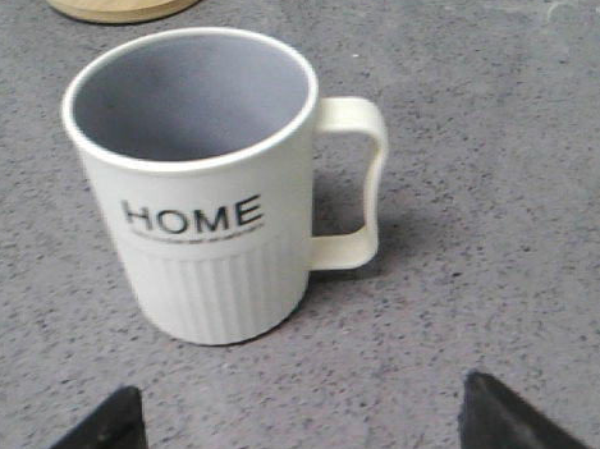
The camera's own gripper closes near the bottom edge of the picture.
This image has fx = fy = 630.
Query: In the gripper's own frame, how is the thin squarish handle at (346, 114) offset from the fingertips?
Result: Go 13 mm to the right, 41 mm up and 123 mm forward.
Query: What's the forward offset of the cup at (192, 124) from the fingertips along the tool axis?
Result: 162 mm in the pointing direction.
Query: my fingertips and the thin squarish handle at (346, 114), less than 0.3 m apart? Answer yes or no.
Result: Yes
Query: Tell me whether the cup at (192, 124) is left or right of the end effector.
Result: My answer: left.
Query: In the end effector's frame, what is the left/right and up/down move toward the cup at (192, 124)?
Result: To line the gripper up with the cup at (192, 124) in its own frame, it should move 47 mm to the left and 31 mm up.
